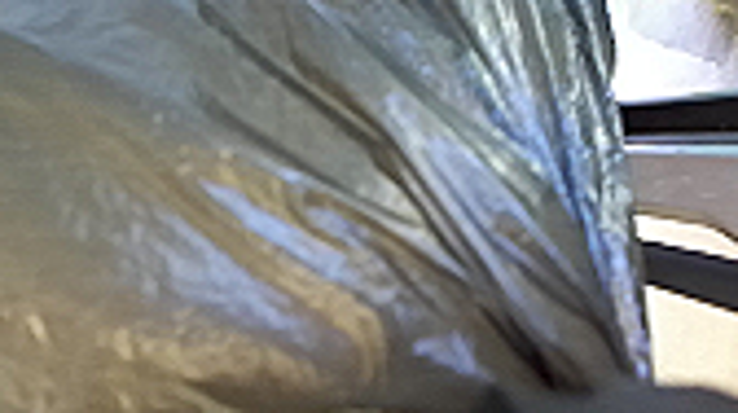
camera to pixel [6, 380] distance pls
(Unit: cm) 9.0 cm
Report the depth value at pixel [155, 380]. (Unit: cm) 9.5 cm
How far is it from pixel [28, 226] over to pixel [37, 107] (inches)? 1.2 in
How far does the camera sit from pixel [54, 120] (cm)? 10.1 cm
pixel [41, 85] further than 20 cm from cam nope
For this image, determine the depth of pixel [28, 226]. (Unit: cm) 9.5 cm
